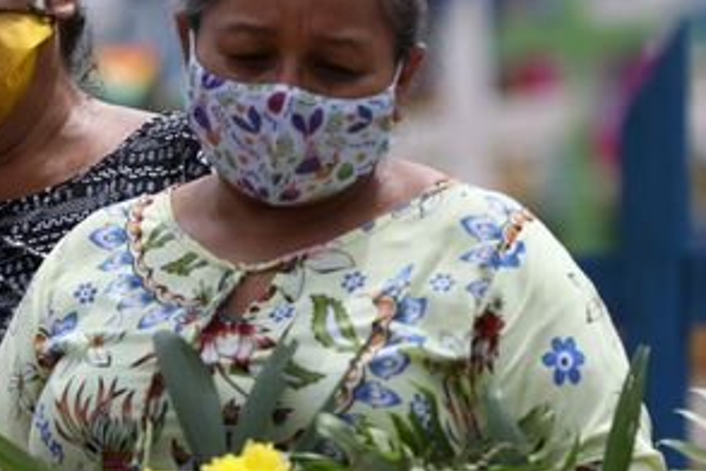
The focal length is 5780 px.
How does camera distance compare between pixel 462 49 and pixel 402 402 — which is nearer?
pixel 402 402

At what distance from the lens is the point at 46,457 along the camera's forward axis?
19.3ft

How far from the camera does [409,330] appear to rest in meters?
5.62

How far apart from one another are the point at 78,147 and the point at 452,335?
6.06 feet

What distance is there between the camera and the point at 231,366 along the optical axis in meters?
5.67

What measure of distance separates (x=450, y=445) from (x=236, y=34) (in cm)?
67

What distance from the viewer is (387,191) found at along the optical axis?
19.6 feet

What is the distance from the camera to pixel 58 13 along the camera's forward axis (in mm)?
7353

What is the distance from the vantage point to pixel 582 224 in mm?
28615

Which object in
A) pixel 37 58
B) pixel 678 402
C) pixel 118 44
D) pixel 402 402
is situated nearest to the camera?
pixel 402 402

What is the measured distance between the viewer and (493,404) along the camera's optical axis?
536 centimetres

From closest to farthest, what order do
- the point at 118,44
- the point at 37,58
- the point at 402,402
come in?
the point at 402,402
the point at 37,58
the point at 118,44

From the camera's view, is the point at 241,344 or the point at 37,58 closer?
the point at 241,344

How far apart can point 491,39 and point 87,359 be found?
22.5 m

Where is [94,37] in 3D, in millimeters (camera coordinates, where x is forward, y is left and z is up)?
(7810, 349, 268)

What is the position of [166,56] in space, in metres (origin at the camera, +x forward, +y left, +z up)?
(28.67, 0.92, 0.89)

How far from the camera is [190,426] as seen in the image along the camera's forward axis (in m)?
5.38

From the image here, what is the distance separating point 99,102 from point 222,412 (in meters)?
2.19

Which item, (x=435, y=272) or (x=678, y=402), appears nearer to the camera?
(x=435, y=272)

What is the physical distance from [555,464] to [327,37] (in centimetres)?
64

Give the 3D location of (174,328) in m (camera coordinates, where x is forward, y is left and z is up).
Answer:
(5.79, 0.18, -0.09)

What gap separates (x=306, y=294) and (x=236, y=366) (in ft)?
0.44

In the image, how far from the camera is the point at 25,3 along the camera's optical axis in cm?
726
